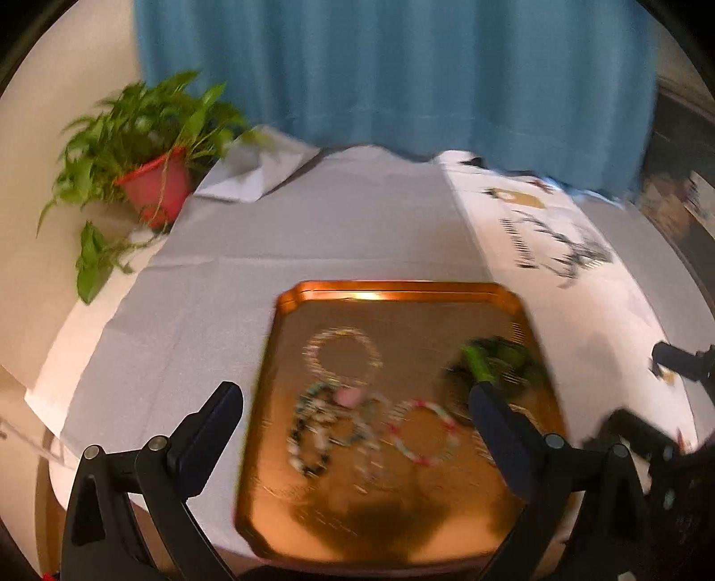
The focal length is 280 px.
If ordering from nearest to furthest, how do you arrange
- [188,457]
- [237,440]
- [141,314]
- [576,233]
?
[188,457], [237,440], [141,314], [576,233]

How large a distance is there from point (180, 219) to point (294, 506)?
481mm

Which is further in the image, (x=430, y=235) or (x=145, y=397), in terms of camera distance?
(x=430, y=235)

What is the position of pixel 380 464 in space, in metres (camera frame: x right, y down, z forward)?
(0.018, 0.117, 0.174)

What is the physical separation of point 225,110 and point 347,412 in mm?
495

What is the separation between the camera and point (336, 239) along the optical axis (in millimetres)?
355

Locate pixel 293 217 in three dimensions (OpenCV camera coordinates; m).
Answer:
(-0.095, -0.130, 0.399)

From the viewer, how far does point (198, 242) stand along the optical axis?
37.9 centimetres

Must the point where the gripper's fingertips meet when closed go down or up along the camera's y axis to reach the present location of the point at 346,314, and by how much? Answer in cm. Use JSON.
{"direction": "up", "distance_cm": 2.4}

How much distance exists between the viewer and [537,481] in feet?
0.16

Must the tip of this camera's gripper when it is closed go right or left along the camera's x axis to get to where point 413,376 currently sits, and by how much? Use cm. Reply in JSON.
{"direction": "right", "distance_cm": 4.8}

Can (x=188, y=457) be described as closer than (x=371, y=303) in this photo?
Yes

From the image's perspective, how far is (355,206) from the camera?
1.355 ft

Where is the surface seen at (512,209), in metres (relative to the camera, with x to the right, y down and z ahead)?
(0.274, -0.163, 0.405)

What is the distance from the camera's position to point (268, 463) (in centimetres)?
17.6

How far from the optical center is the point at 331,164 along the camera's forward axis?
545 mm

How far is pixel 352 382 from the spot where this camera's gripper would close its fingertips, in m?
0.10

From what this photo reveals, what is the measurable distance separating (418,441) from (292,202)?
1.314 feet

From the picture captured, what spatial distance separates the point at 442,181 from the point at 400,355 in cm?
38.7

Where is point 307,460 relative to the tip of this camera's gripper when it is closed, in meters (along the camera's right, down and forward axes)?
(-0.035, 0.082, 0.048)

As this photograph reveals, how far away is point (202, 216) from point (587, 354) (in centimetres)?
61.0

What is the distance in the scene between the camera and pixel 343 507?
0.503 ft

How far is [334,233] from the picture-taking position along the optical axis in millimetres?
364

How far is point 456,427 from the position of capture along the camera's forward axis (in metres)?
0.19

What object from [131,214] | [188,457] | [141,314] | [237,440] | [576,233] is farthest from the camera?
[131,214]

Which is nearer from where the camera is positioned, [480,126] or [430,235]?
[430,235]

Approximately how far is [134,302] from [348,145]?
53.7 cm
